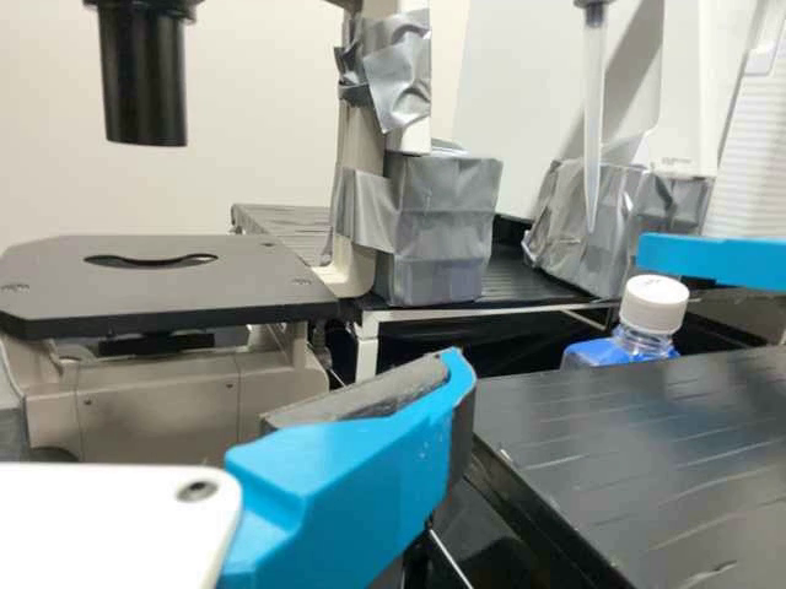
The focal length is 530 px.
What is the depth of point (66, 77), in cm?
96.3
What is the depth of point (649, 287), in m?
0.371
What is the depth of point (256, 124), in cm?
109.3
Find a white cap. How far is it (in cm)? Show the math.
Position in the image: (653, 307)
Opposite edges: (647, 331), (661, 277)
Apparent span = √((661 - 647)² + (331 - 277)²) = 56 px
Physical span ≈ 4.1 cm
Depth = focal length × physical span / apparent span = 530 × 4.1 / 56 = 38.8 cm
